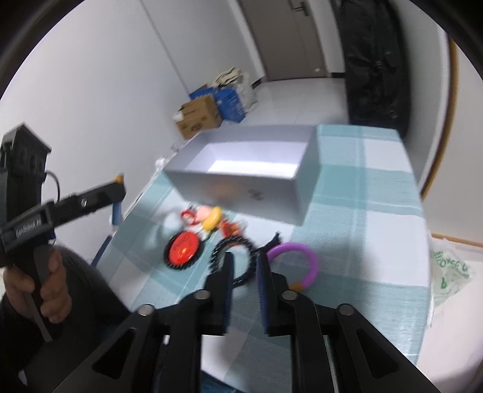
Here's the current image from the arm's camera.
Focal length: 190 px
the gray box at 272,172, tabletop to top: 6 cm
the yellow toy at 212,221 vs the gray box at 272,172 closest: the yellow toy
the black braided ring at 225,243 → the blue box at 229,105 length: 133 cm
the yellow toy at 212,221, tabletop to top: 2 cm
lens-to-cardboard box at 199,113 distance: 104 cm
